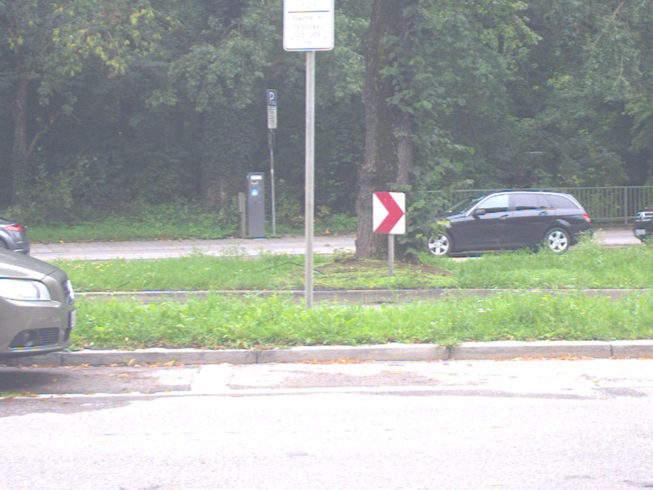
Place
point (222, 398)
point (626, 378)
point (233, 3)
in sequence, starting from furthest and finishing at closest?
point (233, 3) > point (626, 378) > point (222, 398)

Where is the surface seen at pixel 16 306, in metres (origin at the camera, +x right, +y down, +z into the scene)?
(-1.98, 0.39, 12.95)

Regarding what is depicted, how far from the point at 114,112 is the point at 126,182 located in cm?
190

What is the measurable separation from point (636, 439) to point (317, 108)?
1620 inches

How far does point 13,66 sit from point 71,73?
24.2 feet

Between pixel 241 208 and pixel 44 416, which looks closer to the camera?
pixel 44 416

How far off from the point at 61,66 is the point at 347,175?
9834 mm

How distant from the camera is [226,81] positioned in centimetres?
4772

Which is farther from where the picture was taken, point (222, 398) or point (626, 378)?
point (626, 378)

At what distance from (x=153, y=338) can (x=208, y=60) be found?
114ft

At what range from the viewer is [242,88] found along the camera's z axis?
52.0 meters

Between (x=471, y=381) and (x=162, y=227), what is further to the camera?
(x=162, y=227)

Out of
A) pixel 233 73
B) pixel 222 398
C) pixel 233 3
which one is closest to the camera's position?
pixel 222 398

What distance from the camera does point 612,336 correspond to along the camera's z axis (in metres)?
15.2

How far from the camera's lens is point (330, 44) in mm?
48055

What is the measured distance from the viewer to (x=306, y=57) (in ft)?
175

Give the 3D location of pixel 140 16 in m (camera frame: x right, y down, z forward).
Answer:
(-4.48, -5.44, 48.34)

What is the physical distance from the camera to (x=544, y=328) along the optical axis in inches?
604

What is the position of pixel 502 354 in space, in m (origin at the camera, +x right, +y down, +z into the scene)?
(1.31, 0.81, 14.99)

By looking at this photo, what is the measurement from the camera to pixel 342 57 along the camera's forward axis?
49001 millimetres

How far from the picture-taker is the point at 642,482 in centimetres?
978

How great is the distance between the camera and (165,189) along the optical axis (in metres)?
52.9

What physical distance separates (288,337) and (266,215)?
34.2 meters
